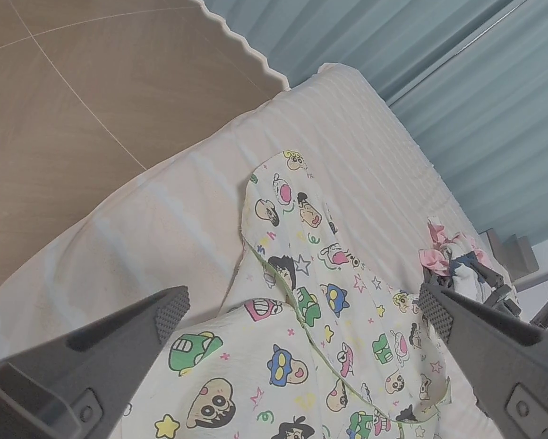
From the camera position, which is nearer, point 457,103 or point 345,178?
point 345,178

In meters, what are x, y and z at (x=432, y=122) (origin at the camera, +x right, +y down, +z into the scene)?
(0.899, -0.522, 1.140)

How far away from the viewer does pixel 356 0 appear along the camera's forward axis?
2.842 ft

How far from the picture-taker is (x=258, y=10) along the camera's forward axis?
3.597 ft

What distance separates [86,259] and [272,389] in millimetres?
216

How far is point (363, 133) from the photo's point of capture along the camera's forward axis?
687mm

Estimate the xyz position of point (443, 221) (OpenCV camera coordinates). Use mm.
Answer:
(655, 31, 830)

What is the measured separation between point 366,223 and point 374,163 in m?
0.24

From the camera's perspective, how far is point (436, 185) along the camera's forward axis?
980 mm

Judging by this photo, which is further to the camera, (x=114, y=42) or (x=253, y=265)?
(x=114, y=42)

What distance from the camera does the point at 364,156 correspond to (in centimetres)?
62.3

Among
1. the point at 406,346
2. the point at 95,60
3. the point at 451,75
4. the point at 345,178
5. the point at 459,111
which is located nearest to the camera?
the point at 406,346

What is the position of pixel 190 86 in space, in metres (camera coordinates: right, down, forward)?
(-0.368, -0.542, 0.916)

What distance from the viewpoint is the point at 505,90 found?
32.45 inches

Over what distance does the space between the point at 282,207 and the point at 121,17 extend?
121.2cm

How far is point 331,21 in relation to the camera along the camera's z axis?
1.00m

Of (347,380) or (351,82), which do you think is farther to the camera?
(351,82)

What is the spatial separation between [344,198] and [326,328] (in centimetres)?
26.0

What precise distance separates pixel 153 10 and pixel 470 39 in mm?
1633

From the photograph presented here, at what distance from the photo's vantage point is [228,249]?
0.30 m

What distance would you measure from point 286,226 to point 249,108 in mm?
931

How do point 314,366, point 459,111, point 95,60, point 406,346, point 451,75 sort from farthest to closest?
point 459,111 → point 451,75 → point 95,60 → point 406,346 → point 314,366

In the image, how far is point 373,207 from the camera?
1.767 ft
